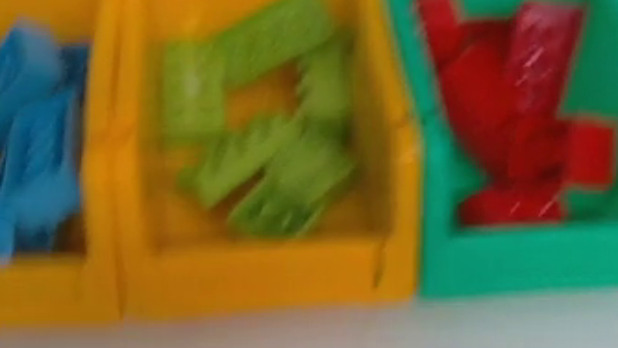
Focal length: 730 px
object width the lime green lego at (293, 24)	3 centimetres
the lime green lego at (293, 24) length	6 centimetres
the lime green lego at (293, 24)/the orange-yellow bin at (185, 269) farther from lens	The lime green lego
